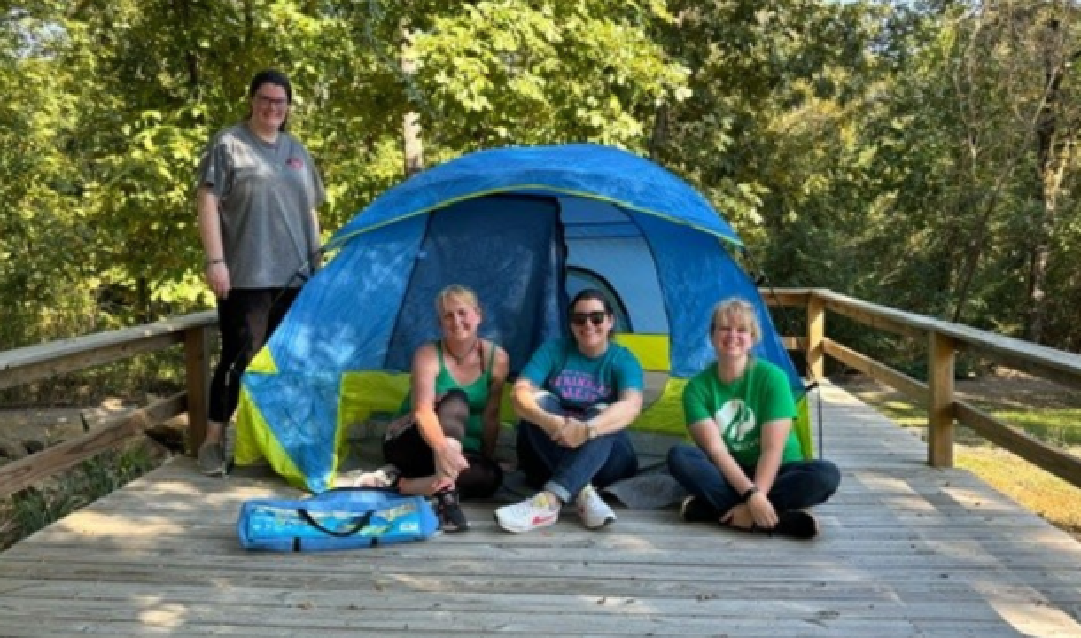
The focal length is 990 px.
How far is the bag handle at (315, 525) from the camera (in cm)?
314.7
